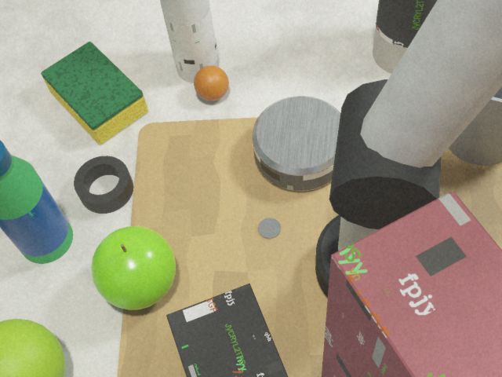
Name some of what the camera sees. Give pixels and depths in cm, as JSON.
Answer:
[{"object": "coin", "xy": [269, 228], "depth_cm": 58.5}, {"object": "sponge", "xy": [95, 92], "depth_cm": 63.9}]

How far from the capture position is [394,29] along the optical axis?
61.6 centimetres

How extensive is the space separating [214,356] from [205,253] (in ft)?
0.46

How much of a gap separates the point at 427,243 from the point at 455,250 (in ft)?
0.03

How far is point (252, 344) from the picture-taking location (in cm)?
45.5

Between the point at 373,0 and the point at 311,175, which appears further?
the point at 373,0

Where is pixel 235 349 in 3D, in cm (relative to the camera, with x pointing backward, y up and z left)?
(-45.3, -10.8, 1.0)

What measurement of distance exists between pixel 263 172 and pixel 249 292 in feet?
0.51

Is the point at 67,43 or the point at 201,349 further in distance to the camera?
the point at 67,43

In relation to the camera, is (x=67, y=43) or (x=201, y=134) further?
(x=67, y=43)

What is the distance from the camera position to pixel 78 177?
1.989ft

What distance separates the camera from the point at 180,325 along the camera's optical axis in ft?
1.52

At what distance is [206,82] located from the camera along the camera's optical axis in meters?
0.64

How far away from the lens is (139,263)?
0.51 m

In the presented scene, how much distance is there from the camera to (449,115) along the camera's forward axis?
33.3cm

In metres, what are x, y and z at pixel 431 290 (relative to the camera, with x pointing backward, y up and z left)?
(-0.245, -0.037, -0.065)

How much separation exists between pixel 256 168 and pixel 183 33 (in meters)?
0.14

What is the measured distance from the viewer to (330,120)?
0.60 metres
